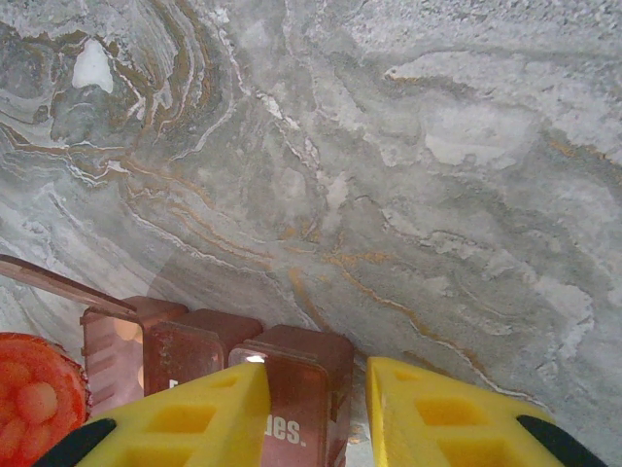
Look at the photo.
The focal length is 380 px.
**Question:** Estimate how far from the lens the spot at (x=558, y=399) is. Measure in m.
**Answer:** It's roughly 0.089 meters from the lens.

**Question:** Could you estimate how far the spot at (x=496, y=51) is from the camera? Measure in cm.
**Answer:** It's 8.7 centimeters away.

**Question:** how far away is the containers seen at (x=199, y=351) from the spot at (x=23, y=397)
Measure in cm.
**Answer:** roughly 4.4 centimeters

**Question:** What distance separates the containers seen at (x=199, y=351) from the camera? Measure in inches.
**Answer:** The containers seen at (x=199, y=351) sits about 4.1 inches away.

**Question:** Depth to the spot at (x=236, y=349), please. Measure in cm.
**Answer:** 9.9 centimeters or so.

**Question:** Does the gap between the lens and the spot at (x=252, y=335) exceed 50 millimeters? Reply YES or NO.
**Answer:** YES

